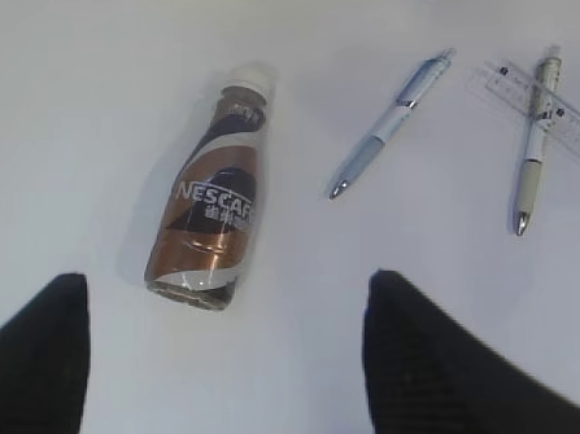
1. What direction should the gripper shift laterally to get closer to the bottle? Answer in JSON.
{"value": "left"}
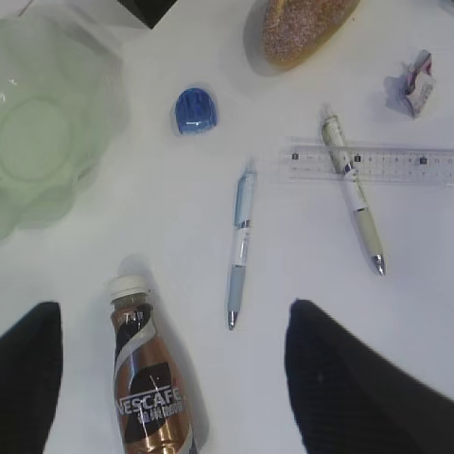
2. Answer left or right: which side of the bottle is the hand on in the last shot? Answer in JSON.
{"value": "right"}
